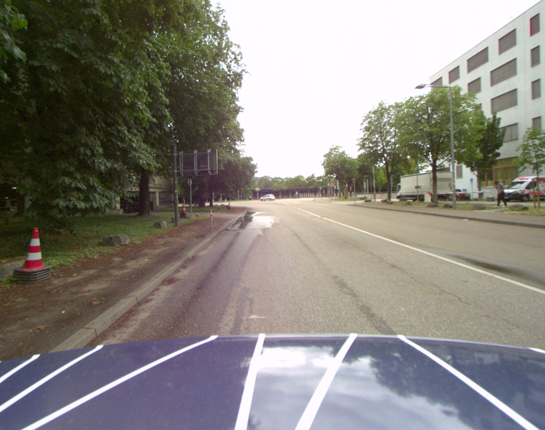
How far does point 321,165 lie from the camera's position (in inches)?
2135

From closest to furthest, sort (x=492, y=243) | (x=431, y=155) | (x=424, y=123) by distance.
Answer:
(x=492, y=243), (x=424, y=123), (x=431, y=155)

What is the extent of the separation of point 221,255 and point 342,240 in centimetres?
458

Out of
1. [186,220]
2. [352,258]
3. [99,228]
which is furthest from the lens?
[186,220]

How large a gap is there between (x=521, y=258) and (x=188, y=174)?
13.1 metres

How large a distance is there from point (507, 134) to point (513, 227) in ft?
98.4

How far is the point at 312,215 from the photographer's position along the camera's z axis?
22.2m

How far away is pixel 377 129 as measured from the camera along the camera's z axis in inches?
1116

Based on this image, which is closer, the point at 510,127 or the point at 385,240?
the point at 385,240

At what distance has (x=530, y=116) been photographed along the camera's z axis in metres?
29.9

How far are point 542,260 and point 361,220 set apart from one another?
9.91 metres

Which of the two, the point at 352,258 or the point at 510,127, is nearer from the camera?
the point at 352,258

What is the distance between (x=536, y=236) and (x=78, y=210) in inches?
547

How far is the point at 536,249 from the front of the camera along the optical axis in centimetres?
762

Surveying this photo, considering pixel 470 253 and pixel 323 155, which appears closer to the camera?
pixel 470 253

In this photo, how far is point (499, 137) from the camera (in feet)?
99.1

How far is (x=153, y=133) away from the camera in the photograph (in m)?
9.69

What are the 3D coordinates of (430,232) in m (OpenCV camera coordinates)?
(6.22, 0.67, 11.07)

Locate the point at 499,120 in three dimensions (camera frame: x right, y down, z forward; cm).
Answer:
(2538, -1066, 3087)

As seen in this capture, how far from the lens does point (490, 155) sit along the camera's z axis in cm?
3168

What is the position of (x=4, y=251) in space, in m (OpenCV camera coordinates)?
(-7.12, 0.95, 6.95)

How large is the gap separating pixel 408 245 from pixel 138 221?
13.7m

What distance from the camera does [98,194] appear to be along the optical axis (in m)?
6.79
